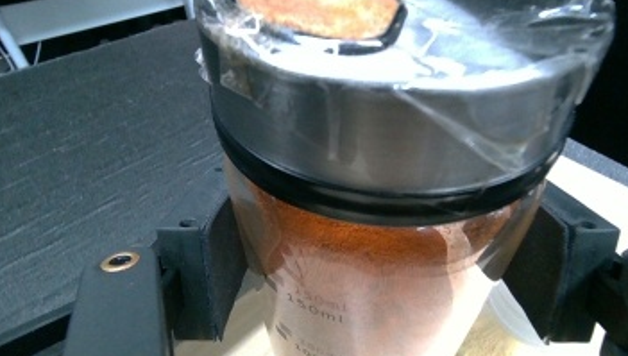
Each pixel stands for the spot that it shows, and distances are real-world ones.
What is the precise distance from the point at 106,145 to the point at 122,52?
0.098 metres

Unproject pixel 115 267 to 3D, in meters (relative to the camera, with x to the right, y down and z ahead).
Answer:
(-0.033, 0.015, 0.068)

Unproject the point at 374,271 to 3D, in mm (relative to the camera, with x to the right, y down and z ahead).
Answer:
(10, 15, 63)

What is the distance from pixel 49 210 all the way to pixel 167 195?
0.048 m

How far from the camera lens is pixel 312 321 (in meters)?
0.077

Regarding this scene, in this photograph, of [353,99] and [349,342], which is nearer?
[353,99]

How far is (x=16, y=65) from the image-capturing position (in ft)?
5.800

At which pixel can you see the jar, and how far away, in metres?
[385, 245], 0.059 metres

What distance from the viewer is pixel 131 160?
0.188 metres

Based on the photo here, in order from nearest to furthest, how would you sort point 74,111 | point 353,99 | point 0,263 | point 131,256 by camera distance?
point 353,99 → point 131,256 → point 0,263 → point 74,111

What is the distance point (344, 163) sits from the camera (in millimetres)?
52

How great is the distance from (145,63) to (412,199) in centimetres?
24.4

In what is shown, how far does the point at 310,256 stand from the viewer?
0.065 meters

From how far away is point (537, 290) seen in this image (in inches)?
3.08

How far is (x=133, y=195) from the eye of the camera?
17.2cm

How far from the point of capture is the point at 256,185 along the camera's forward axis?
2.46 inches

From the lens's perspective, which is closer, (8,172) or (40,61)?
(8,172)
